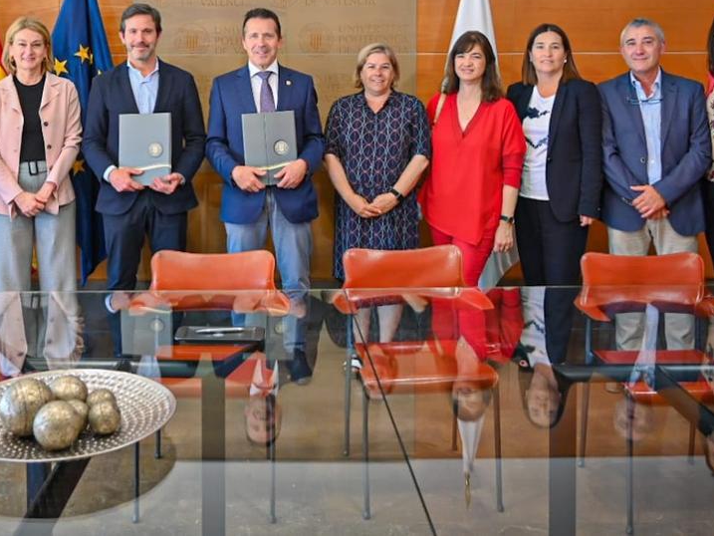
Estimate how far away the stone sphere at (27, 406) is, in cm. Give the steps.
Endpoints: (39, 377), (8, 433)
True span: about 11.8 cm
Span in pixels = sqrt((39 - 8)^2 + (433 - 377)^2) = 64 px
Focal length: about 880 px
Depth = focal length * true span / span in pixels = 880 * 11.8 / 64 = 162.2 cm
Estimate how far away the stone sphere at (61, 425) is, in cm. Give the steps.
Endpoints: (32, 425), (83, 425)
True span: about 9.3 cm
Span in pixels = 83 - 32 = 51 px
Depth = focal length * true span / span in pixels = 880 * 9.3 / 51 = 160.5 cm
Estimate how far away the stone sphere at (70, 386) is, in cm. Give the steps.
Endpoints: (49, 386), (87, 388)
True span: about 7.5 cm
Span in pixels = sqrt((87 - 49)^2 + (388 - 386)^2) = 38 px
Depth = focal length * true span / span in pixels = 880 * 7.5 / 38 = 173.7 cm
